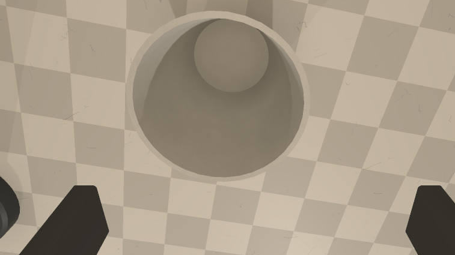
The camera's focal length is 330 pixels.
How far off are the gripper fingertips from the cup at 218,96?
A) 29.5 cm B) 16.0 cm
B) 16.0 cm
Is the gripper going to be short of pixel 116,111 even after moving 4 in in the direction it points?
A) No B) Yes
B) Yes
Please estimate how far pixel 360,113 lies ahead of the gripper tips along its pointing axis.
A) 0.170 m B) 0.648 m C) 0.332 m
A) 0.170 m
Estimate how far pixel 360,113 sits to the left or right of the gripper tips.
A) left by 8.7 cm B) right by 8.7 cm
B) right by 8.7 cm
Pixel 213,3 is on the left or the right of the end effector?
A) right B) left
B) left
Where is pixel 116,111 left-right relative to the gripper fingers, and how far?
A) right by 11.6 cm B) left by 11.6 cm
B) left by 11.6 cm
